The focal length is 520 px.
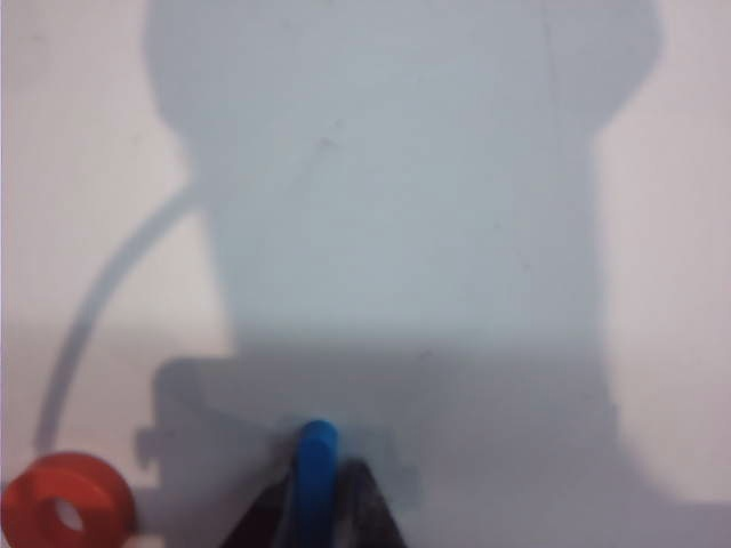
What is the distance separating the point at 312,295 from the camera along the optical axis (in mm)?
93

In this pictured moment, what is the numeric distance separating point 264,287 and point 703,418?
0.084 m

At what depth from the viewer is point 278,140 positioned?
87 millimetres

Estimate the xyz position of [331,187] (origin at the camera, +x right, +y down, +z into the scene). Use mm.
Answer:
(-7, -14, 88)

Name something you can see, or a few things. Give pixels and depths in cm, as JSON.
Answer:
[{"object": "light-blue bar", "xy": [316, 474], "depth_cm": 9.0}]

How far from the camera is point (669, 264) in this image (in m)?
0.090

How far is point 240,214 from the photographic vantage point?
3.53 inches

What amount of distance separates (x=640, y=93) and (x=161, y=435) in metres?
0.104

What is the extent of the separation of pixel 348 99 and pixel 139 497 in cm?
8.6

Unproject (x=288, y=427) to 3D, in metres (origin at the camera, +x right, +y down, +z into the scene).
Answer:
(-0.016, 0.030, 0.099)

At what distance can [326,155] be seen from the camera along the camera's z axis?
0.087m

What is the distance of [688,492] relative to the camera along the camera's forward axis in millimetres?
100

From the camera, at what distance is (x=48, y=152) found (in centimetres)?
8.8

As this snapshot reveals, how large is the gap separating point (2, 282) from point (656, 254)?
115 mm

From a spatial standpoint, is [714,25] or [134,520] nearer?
[714,25]

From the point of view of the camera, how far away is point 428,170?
87 millimetres
